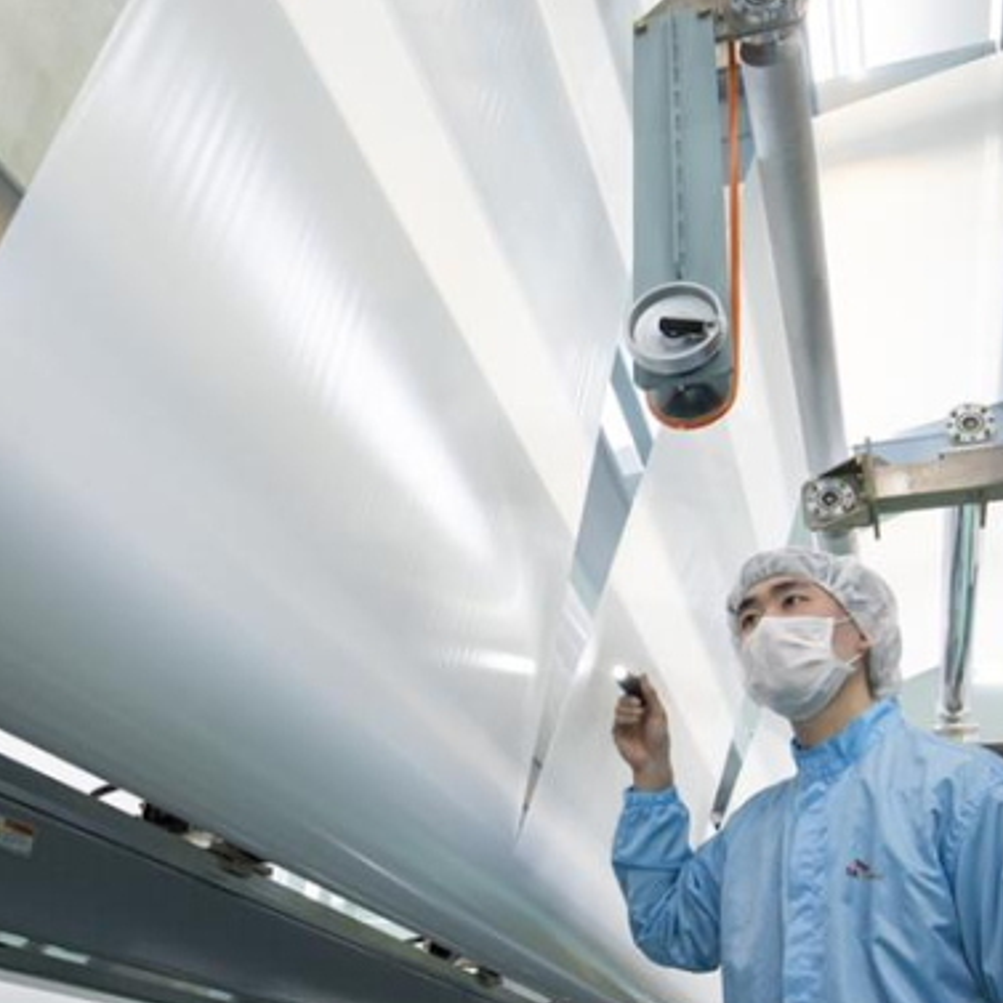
> What's the depth of the hair net on head in this frame? [m]
Estimated at 2.14 m.
> i need the depth for the coat sleeve @ 669,881
[m]
That's 2.07 m.
> Distance from camera: which is greater, the steel beam @ 972,480 or the white face mask?
Probably the steel beam.
> Estimate how far the white face mask @ 794,666 lies from the hair net on head @ 847,591 in the physical scene. [m]
roughly 0.19 m
> Along the viewing direction, how far away is the spot at pixel 160,400? [m]
About 0.97 m.
